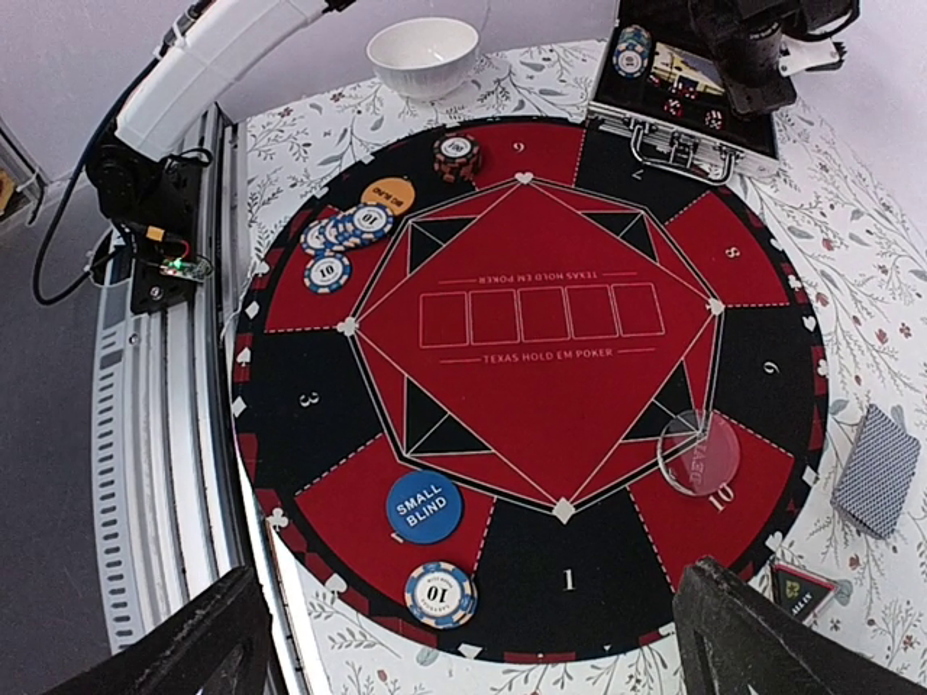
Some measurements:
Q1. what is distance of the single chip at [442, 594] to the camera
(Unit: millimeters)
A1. 268 mm

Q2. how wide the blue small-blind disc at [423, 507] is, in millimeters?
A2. 47 mm

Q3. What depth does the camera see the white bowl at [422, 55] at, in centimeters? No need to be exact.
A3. 48 cm

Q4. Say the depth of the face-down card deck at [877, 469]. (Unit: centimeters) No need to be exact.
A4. 27 cm

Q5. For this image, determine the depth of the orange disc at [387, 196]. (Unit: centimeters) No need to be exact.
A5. 42 cm

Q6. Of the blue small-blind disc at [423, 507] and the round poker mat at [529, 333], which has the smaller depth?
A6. the blue small-blind disc

